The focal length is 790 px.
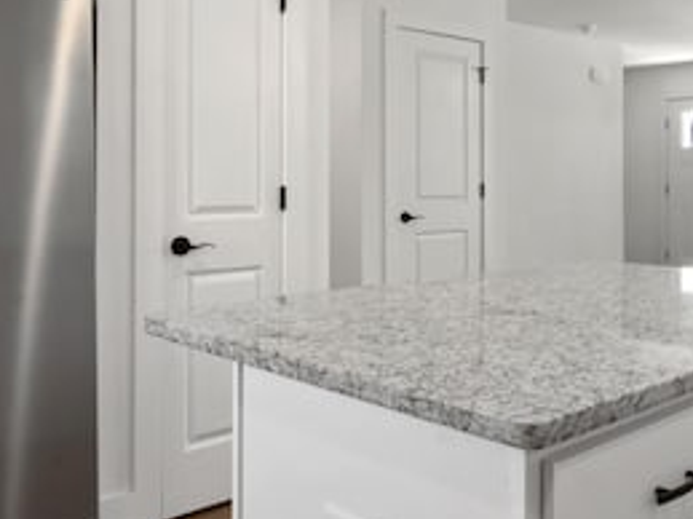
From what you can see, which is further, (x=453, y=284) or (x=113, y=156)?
(x=113, y=156)

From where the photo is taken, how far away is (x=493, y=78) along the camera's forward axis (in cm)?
520

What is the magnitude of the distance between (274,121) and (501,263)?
2.94 meters

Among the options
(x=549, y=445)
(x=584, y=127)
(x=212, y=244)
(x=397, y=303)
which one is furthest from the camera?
(x=584, y=127)

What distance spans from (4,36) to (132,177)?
574 mm

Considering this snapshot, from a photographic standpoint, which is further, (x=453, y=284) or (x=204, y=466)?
(x=204, y=466)

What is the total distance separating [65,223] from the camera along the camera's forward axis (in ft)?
8.30

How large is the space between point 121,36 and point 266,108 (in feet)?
1.86

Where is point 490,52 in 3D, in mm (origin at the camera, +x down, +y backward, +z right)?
(-1408, -5163, 984)

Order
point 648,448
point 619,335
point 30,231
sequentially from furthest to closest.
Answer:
1. point 30,231
2. point 619,335
3. point 648,448

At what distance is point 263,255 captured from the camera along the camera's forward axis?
10.0 feet

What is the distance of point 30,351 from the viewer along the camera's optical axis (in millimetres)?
2516

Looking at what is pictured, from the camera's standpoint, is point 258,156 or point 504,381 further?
point 258,156

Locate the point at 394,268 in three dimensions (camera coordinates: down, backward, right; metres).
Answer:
(0.05, -4.85, 0.32)

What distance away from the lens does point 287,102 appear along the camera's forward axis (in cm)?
305

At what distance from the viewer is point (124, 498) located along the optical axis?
2.82 m

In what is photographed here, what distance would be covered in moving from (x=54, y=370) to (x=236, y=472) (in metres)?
1.32

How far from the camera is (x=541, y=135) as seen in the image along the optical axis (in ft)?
21.6

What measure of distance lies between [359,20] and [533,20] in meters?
2.18

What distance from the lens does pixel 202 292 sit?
292 cm

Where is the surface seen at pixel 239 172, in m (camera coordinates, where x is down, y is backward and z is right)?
(-0.32, -2.96, -0.37)

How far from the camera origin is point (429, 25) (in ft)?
15.8

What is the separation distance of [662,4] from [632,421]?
5148 millimetres
